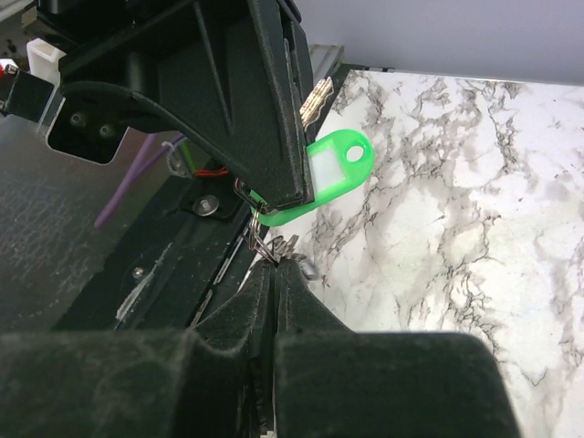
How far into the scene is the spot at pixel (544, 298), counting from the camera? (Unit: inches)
About 11.6 inches.
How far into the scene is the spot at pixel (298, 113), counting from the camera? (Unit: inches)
About 5.0 inches.
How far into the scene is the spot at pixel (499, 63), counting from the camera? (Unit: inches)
About 20.6 inches.
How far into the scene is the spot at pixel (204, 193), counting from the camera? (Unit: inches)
About 16.5 inches.
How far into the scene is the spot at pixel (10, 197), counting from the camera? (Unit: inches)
About 18.5 inches.
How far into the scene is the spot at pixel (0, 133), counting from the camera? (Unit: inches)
About 22.7 inches.
